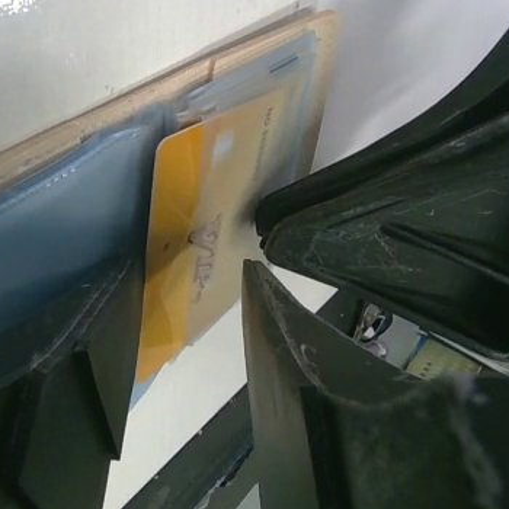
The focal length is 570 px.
To line the gripper up with the yellow credit card, it needs to move 0.7 centimetres to the right.
Depth-wise, along the approach, the yellow credit card lies in front of the fingers by 2.7 centimetres.
